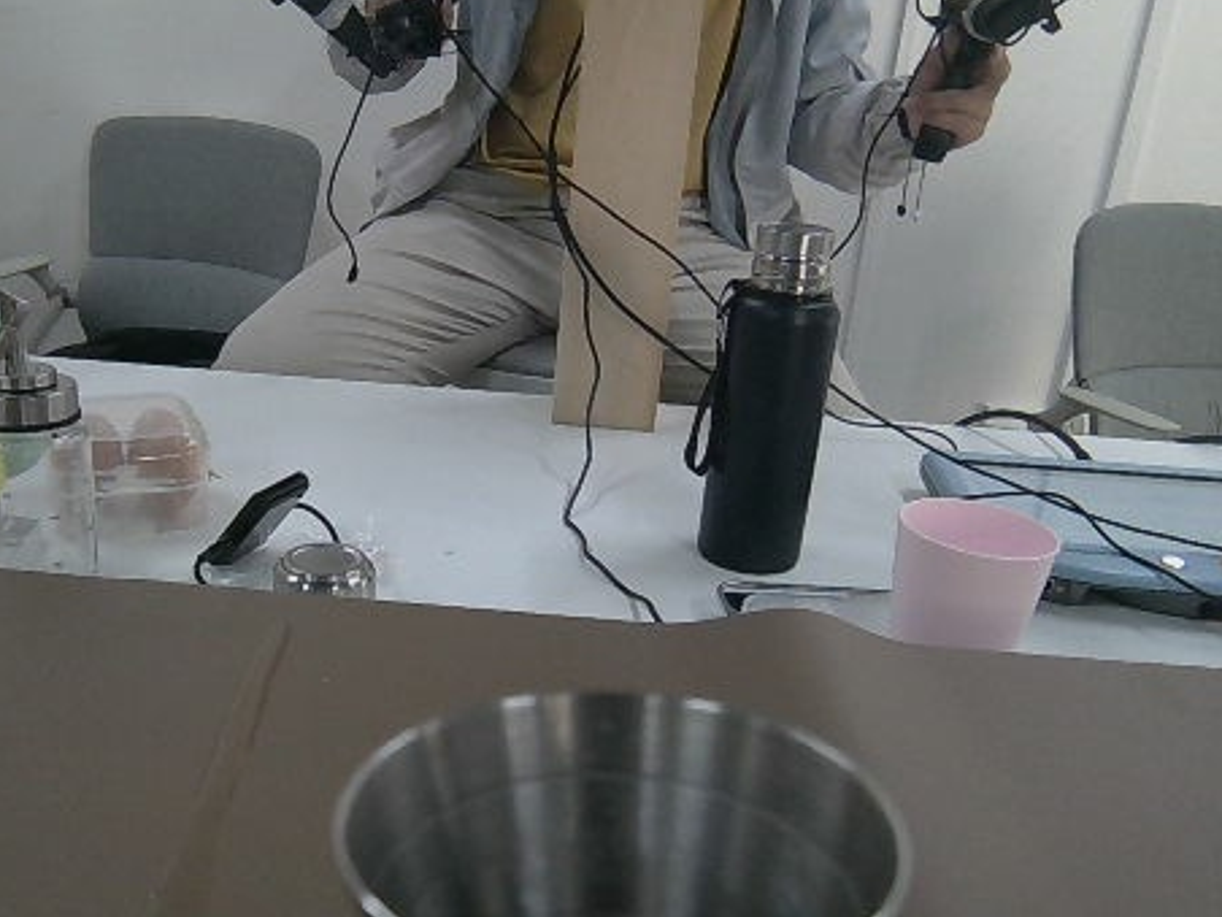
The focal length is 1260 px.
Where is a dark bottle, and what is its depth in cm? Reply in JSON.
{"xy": [782, 320], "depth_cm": 79.1}
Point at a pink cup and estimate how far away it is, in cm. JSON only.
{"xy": [969, 558], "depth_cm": 58.7}
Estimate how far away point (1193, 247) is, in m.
1.93
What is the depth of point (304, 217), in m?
2.21
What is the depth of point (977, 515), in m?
0.64
